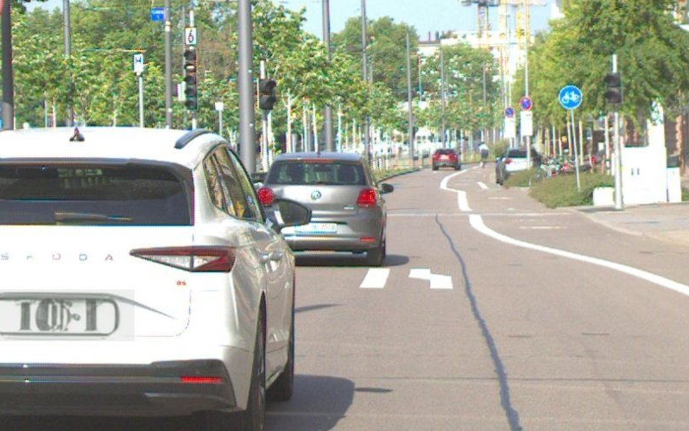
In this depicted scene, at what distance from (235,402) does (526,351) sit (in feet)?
28.5

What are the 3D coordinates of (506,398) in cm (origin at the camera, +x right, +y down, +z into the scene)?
(98, 110, 1790)

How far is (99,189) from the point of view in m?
13.4

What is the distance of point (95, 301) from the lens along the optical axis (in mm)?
13230

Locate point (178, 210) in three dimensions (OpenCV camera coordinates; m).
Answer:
(-0.75, -0.02, 13.35)

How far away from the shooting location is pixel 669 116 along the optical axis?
258 feet

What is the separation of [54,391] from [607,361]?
8.34 meters

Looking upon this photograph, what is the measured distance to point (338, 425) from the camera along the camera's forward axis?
52.7ft

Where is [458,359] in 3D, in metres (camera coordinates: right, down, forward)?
(0.80, 1.01, 21.01)

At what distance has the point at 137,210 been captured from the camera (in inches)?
528

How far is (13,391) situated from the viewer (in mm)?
13147

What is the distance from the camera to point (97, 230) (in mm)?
13270

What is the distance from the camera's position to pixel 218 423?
13.3 m

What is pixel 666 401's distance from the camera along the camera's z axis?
17930 mm

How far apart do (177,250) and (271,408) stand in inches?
39.6

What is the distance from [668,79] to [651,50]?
90 centimetres
